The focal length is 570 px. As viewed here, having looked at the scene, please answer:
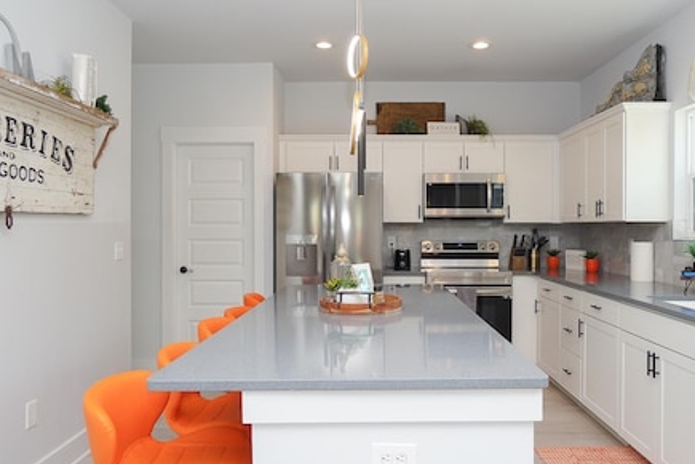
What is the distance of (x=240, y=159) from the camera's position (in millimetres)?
5203

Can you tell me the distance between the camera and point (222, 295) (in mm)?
5156

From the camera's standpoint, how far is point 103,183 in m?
3.66

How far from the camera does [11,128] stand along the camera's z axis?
267 cm

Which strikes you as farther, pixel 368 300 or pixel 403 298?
pixel 403 298

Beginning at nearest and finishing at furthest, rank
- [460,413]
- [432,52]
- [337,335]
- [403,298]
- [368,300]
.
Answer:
1. [460,413]
2. [337,335]
3. [368,300]
4. [403,298]
5. [432,52]

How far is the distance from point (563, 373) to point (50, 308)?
11.5ft

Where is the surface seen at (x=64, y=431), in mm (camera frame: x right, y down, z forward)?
(-1535, 1086, 3187)

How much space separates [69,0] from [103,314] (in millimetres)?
1824

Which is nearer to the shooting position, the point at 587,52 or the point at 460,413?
the point at 460,413

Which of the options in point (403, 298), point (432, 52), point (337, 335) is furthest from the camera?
point (432, 52)

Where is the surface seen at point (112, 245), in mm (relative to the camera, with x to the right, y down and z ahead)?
(-1494, 90, 3756)

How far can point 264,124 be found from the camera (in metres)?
5.10

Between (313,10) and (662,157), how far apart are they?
2.59 m

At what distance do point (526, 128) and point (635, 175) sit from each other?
6.07 ft

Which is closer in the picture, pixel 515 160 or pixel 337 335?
pixel 337 335

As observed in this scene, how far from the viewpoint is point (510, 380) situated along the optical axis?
1.47m

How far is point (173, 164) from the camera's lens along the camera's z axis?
5180 mm

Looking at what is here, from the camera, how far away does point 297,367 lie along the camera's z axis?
1.64m

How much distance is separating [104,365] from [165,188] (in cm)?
196

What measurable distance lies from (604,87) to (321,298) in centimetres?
358

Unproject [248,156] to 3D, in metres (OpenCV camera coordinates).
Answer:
(-0.87, -0.67, 5.19)

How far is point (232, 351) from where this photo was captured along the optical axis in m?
1.86
